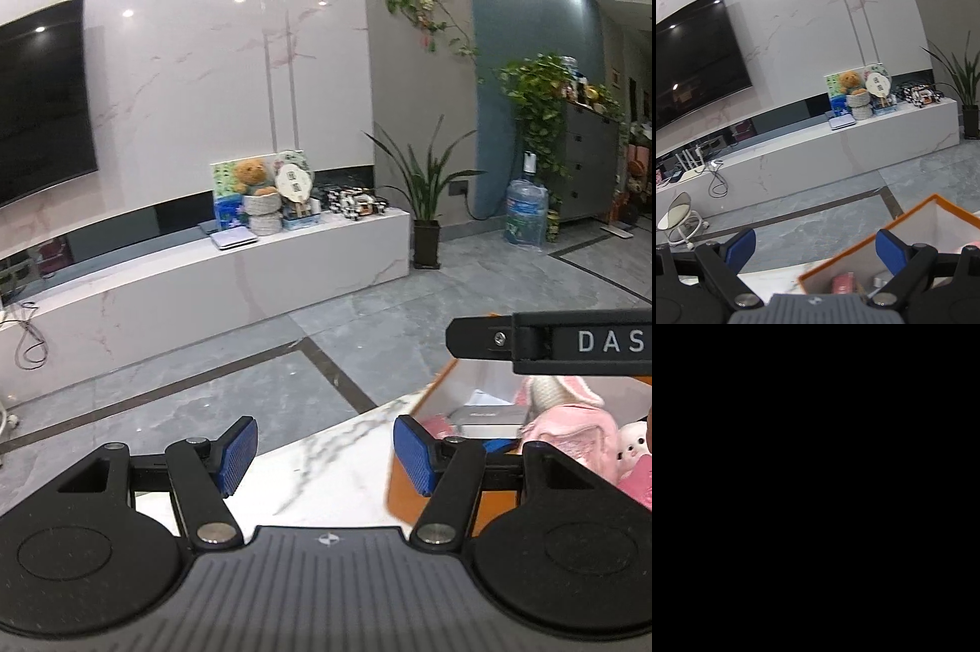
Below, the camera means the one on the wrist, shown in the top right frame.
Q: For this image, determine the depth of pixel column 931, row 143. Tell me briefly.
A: 139 cm or so.
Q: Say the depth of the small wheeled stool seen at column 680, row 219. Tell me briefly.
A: I'd say 122 cm.
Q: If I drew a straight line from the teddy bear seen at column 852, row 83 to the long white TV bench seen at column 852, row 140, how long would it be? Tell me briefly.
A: About 36 cm.
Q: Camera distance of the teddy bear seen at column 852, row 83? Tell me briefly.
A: It's roughly 137 cm from the lens.
